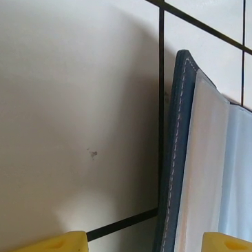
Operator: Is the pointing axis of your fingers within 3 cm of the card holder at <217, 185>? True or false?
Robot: false
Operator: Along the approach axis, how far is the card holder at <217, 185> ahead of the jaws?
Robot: 55 mm
